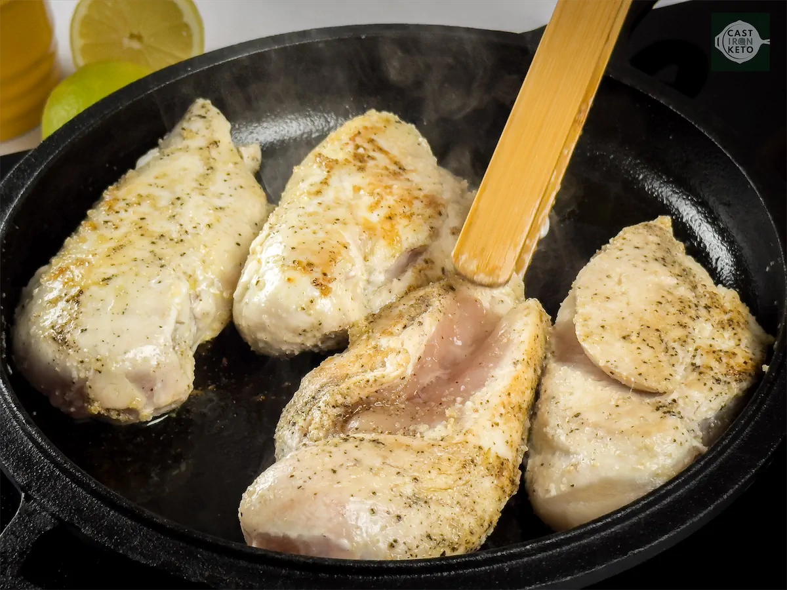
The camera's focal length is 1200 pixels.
true width of the chicken breast @ (143, 276) - 7.4cm
range to the green lime @ (86, 90) - 63.3cm
true distance the green lime @ (86, 90) to the chicken breast @ (143, 276) - 17.4cm
